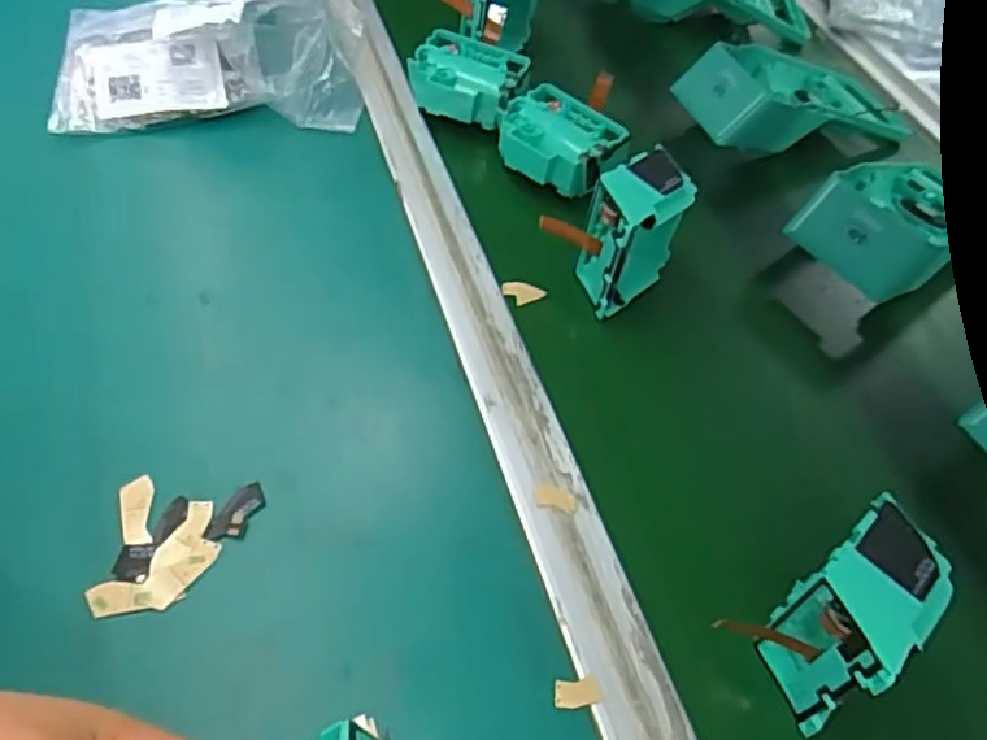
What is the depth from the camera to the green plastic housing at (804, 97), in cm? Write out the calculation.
Edges: (675, 81), (908, 135)
True size across the view ≈ 18.5 cm
Apparent size = √((908 − 675)² + (135 − 81)²) = 239 px
Focal length ≈ 800 px
Distance from the camera = focal length × true size ÷ apparent size = 800 × 18.5 ÷ 239 = 61.9 cm
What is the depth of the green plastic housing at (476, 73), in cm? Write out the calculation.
Edges: (408, 58), (518, 94)
True size across the view ≈ 8.2 cm
Apparent size = √((518 − 408)² + (94 − 58)²) = 116 px
Distance from the camera = focal length × true size ÷ apparent size = 800 × 8.2 ÷ 116 = 56.6 cm
